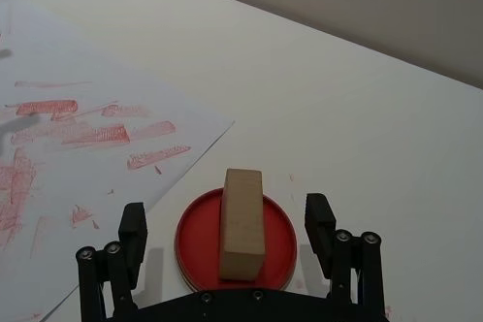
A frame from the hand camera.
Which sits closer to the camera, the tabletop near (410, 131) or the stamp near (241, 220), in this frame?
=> The stamp.
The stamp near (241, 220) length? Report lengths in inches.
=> 2.2 inches.
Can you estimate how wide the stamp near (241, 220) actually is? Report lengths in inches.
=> 0.8 inches.
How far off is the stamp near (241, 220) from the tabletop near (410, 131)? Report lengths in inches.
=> 6.7 inches.
